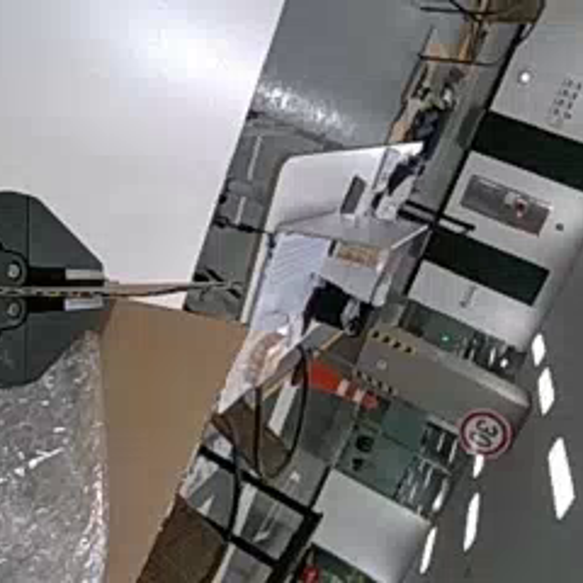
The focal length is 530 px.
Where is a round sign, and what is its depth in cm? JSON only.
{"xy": [487, 433], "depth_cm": 478.1}
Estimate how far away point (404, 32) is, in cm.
374.0
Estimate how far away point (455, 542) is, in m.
8.006
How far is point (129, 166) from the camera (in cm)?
40.2
